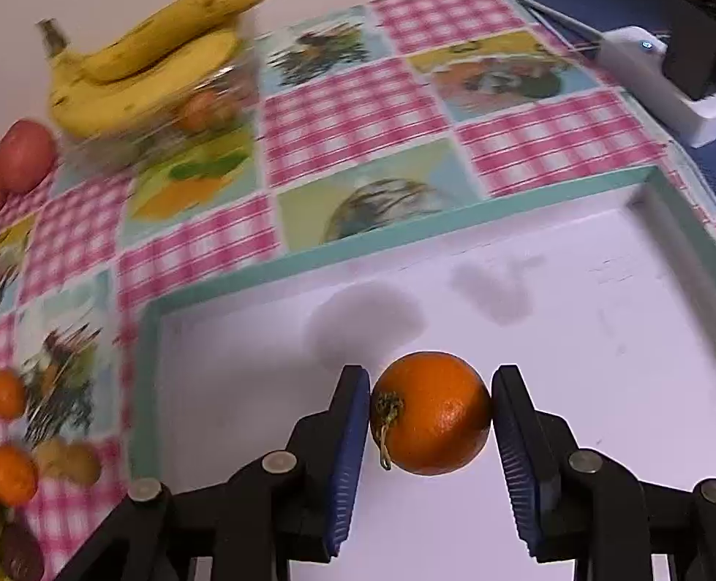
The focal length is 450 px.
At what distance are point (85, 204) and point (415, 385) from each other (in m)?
0.36

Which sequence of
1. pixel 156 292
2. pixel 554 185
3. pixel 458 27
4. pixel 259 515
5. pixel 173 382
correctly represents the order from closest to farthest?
pixel 259 515
pixel 554 185
pixel 173 382
pixel 156 292
pixel 458 27

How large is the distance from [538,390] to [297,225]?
0.537 feet

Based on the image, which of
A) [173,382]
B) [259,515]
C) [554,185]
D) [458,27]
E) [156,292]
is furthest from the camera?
[458,27]

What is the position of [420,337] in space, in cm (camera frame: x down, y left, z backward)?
(2.3, -3.0, -21.7)

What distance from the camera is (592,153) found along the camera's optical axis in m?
0.24

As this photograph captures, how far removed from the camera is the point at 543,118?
0.855 feet

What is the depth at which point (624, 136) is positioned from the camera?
24.1 cm

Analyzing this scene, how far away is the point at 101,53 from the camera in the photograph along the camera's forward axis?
29.7 cm

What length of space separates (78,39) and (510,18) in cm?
45.8

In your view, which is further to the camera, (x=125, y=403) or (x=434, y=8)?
(x=434, y=8)

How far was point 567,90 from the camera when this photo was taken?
0.27m

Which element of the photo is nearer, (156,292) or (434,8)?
(156,292)

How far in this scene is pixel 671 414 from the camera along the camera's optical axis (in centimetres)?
16.5

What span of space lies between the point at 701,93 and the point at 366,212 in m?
0.24

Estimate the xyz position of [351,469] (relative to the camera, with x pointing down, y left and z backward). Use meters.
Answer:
(0.037, 0.002, -0.088)

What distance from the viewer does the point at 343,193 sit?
0.27 metres

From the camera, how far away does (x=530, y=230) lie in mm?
228

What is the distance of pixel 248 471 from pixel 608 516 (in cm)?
6.4

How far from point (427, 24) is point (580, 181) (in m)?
0.25

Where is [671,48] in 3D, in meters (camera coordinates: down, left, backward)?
(-0.164, -0.207, -0.215)

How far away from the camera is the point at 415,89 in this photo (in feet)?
1.00
